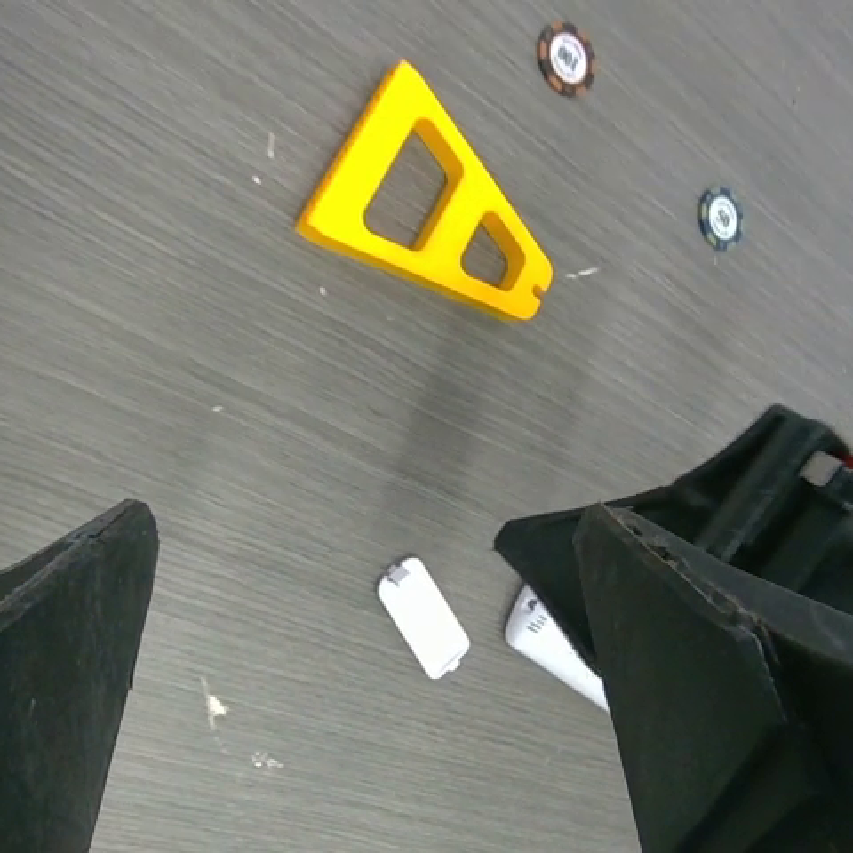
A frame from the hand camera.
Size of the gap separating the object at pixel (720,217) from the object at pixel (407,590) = 280 millimeters
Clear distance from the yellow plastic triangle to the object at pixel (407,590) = 125 millimeters
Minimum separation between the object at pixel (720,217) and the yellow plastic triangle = 146 millimeters
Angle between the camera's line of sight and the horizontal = 58°
